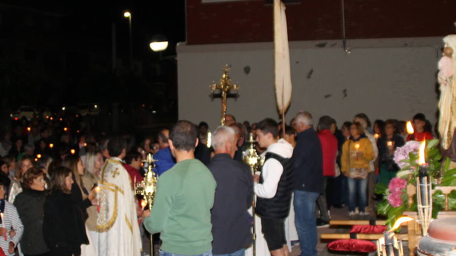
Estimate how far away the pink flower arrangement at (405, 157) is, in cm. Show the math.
Edges: (420, 142), (398, 166)
True size ≈ 33.7 cm
Apparent size = √((420 - 398)² + (166 - 142)²) = 33 px
Focal length ≈ 650 px
Depth = focal length · true size / apparent size = 650 · 33.7 / 33 = 663.8 cm
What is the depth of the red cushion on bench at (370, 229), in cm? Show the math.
Edges: (350, 229), (386, 229)
True size ≈ 37.2 cm
Apparent size = 386 - 350 = 36 px
Depth = focal length · true size / apparent size = 650 · 37.2 / 36 = 671.7 cm
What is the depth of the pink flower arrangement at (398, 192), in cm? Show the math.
Edges: (400, 178), (393, 207)
True size ≈ 29.7 cm
Apparent size = √((400 - 393)² + (207 - 178)²) = 30 px
Depth = focal length · true size / apparent size = 650 · 29.7 / 30 = 643.5 cm
